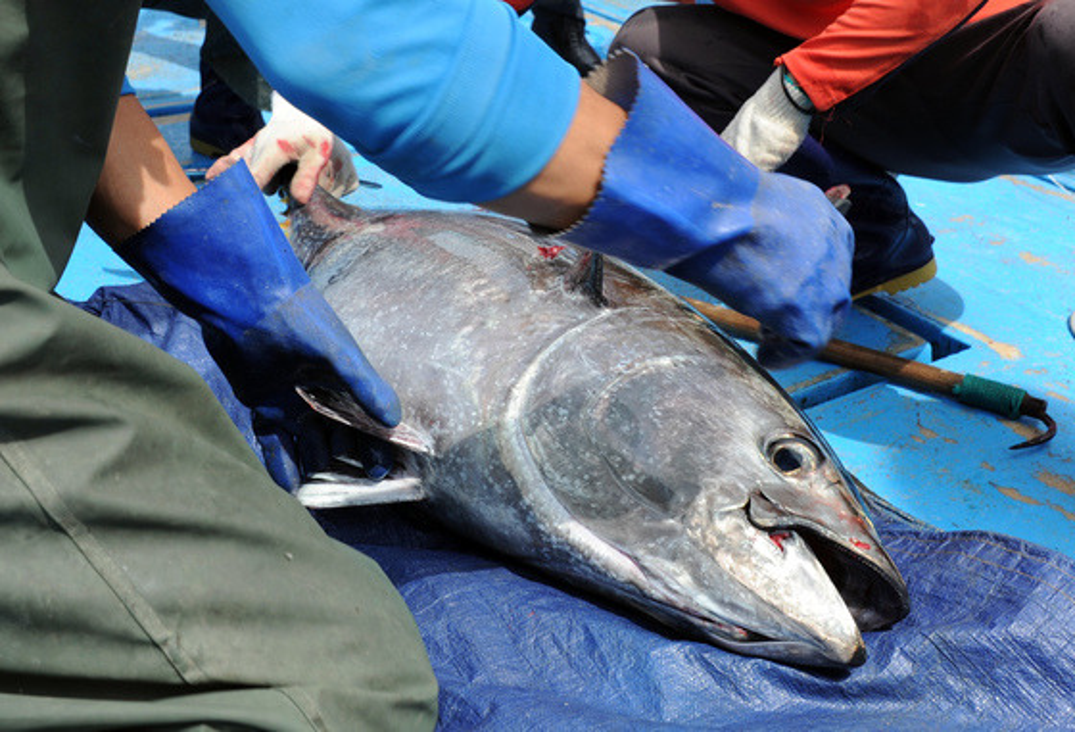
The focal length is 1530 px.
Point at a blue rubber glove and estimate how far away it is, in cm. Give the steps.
Location: (260, 317)
Opposite edges: (183, 202), (371, 475)
Size in the image = √((371 − 183)² + (475 − 202)²) = 331 px
Real size ≈ 28.4 cm
Distance from the camera = focal length × real size / size in the image = 1530 × 28.4 / 331 = 131.3 cm
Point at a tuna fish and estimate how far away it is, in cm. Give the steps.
Location: (597, 435)
Opposite edges: (292, 227), (885, 625)
Size in the image = √((885 − 292)² + (625 − 227)²) = 714 px
Real size ≈ 61.2 cm
Distance from the camera = focal length × real size / size in the image = 1530 × 61.2 / 714 = 131.1 cm
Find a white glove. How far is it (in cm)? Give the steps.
Location: (298, 150)
Opposite edges: (219, 158), (354, 168)
Size in the image = √((354 − 219)² + (168 − 158)²) = 135 px
Real size ≈ 14.4 cm
Distance from the camera = focal length × real size / size in the image = 1530 × 14.4 / 135 = 163.2 cm
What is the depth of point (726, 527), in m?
1.231
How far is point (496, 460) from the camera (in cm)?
132.4
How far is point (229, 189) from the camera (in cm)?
130.0
